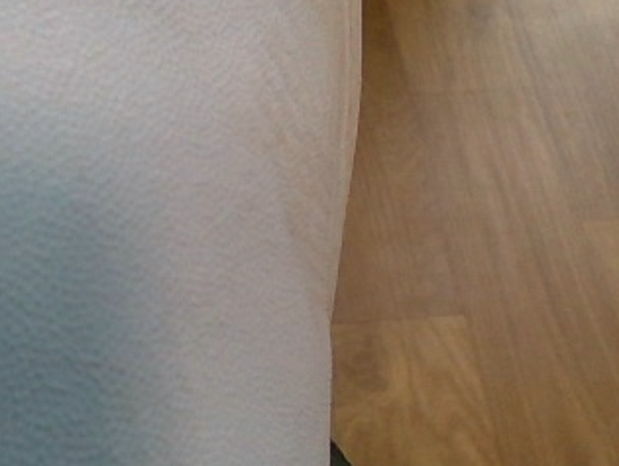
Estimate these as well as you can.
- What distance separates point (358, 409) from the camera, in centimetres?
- 50.6 centimetres
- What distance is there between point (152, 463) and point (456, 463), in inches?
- 18.2 inches
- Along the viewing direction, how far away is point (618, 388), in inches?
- 21.0 inches
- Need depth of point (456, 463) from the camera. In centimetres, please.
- 49.4 centimetres
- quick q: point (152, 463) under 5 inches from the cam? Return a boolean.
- True
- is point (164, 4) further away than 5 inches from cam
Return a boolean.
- False
